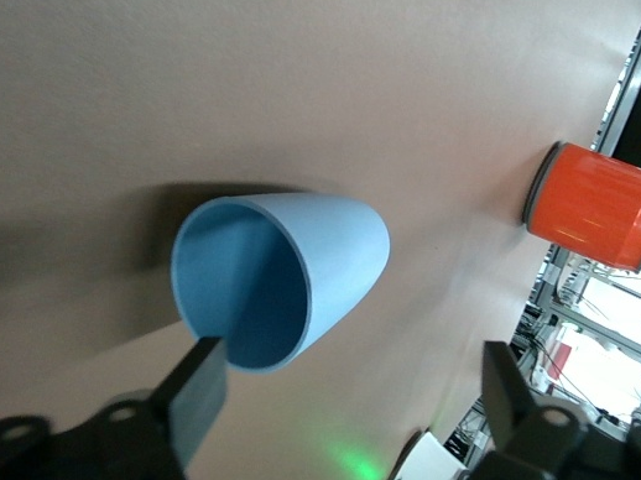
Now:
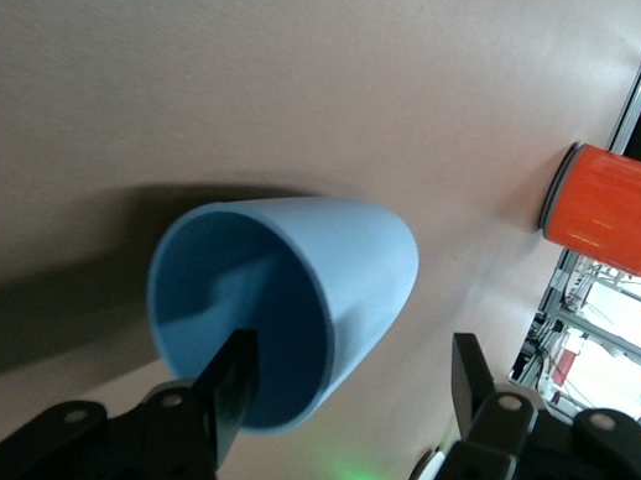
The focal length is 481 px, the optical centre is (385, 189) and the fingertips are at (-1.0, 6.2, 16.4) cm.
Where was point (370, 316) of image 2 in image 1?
[342, 295]
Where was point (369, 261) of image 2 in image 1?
[344, 249]
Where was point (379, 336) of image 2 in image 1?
[349, 313]
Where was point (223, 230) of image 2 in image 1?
[230, 218]
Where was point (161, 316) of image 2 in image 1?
[182, 289]
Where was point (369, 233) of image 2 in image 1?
[346, 225]
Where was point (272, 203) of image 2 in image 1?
[270, 196]
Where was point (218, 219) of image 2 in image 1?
[226, 210]
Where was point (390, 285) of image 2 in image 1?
[361, 270]
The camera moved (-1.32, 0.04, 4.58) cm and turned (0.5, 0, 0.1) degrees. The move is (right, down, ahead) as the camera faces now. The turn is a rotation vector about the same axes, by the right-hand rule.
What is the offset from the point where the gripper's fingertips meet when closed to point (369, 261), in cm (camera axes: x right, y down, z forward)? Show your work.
In image 1: (344, 249)
Lens distortion: small
Without the rotation = (344, 249) rotated by (-0.5, 0, -0.1) degrees = (344, 253)
Shift in x = 344 − 369 = -25 px
Pixels from centre = 344 − 385 = -41 px
Depth = (focal length × move right − pixels from centre × move ahead) ÷ shift = (481 × (-1.32) − (-41) × 4.58) ÷ (-25) = (-634.92 − (-187.78)) ÷ (-25) = -447.14 ÷ (-25) = 17.9 cm
Right of the camera = (x − centre x) × depth ÷ focal length = (369 − 385) × 17.9 ÷ 481 = -0.6 cm
Down from the camera = (y − centre y) × depth ÷ focal length = (261 − 189) × 17.9 ÷ 481 = 2.7 cm
Offset = (right, down, depth) − fingertips = (-0.6, 2.7, 17.9) − (-1.0, 6.2, 16.4) = (0.4, -3.5, 1.5) cm
Between the fingers? no
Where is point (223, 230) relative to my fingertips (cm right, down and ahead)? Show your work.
In image 1: (230, 218)
Lens distortion: small
Without the rotation = (230, 218) rotated by (-0.5, 0, -0.1) degrees = (230, 222)
Shift in y = 222 − 230 = -8 px, too small to triangulate
Estimated depth ≈ 18.2 cm
Right of the camera = (x − centre x) × depth ÷ focal length = (223 − 385) × 18.2 ÷ 481 = -6.1 cm
Down from the camera = (y − centre y) × depth ÷ focal length = (230 − 189) × 18.2 ÷ 481 = 1.6 cm
Offset = (right, down, depth) − fingertips = (-6.1, 1.6, 18.2) − (-1.0, 6.2, 16.4) = (-5.1, -4.6, 1.8) cm
Between the fingers? no
